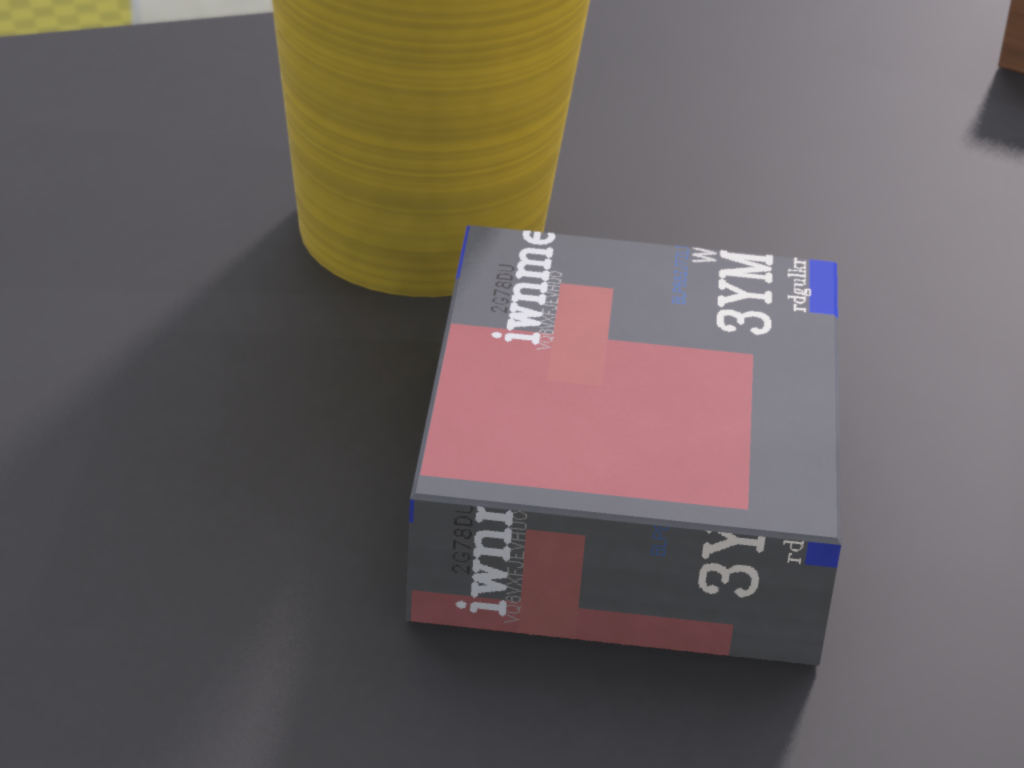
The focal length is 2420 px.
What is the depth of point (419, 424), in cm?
46.7
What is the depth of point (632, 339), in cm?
44.3
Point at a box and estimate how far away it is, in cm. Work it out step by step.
Location: (632, 448)
Opposite edges: (426, 420), (839, 465)
Span in the image = sqrt((839 - 426)^2 + (465 - 420)^2) = 415 px
True span: about 7.2 cm
Distance from the camera = focal length * true span / span in the image = 2420 * 7.2 / 415 = 42.0 cm
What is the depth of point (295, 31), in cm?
47.1
